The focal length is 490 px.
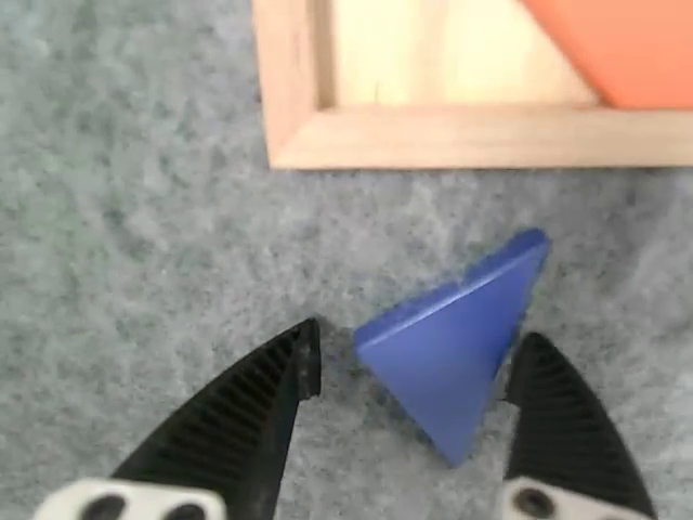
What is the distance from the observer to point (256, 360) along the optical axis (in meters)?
0.107

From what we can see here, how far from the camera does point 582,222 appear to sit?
0.388 ft

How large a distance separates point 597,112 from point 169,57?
0.085 meters

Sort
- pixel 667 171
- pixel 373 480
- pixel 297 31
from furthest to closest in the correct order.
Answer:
pixel 373 480
pixel 667 171
pixel 297 31

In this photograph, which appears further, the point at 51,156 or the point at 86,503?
the point at 51,156

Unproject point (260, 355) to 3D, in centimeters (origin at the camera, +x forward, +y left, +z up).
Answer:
(10.8, 1.8, -2.2)

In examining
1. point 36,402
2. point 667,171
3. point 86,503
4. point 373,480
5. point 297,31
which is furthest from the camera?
point 373,480

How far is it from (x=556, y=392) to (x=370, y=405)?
0.057m

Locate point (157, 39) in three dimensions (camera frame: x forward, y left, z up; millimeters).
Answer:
(96, 36, 42)

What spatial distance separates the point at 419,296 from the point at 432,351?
0.045 feet

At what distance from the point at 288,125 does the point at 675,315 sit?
0.114 meters

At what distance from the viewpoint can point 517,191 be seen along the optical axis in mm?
114

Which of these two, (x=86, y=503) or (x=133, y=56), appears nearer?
(x=86, y=503)

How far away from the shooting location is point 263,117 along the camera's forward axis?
0.096 meters

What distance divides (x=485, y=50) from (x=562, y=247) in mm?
53

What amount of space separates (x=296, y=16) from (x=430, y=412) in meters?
0.096

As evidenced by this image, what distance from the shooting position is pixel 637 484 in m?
0.077

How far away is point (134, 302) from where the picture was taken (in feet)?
0.401

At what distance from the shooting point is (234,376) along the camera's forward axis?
0.335 ft

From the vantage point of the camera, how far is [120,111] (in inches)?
4.00

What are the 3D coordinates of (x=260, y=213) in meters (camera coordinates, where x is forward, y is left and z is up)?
(0.114, 0.019, 0.009)

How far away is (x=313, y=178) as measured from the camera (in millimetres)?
110

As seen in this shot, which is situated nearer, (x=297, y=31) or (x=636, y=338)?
(x=297, y=31)
